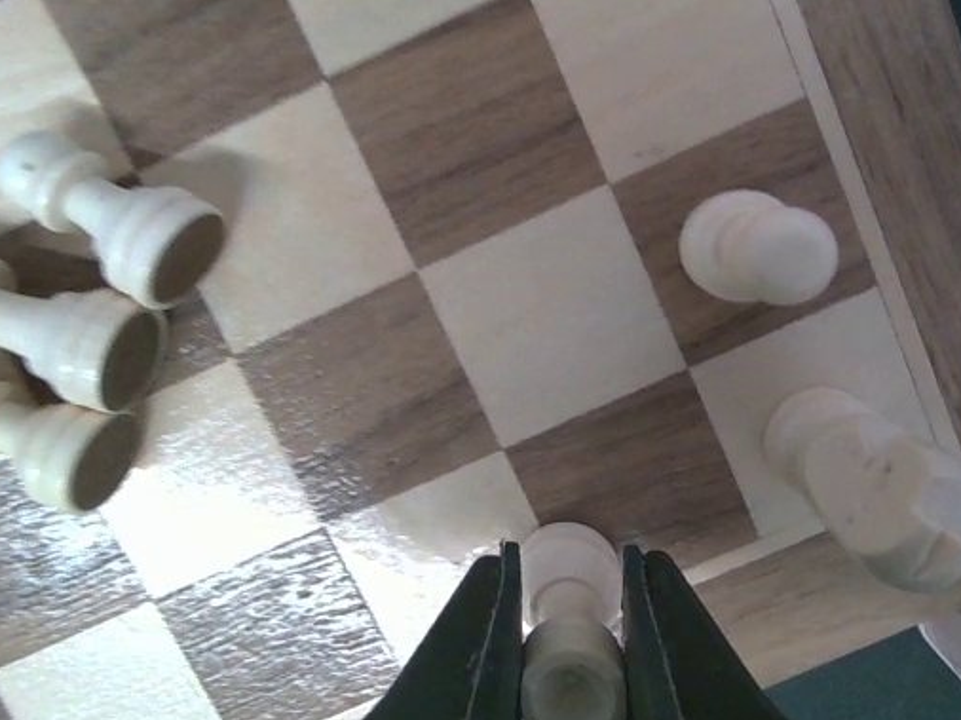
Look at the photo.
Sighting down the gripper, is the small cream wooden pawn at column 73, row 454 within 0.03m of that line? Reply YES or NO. NO
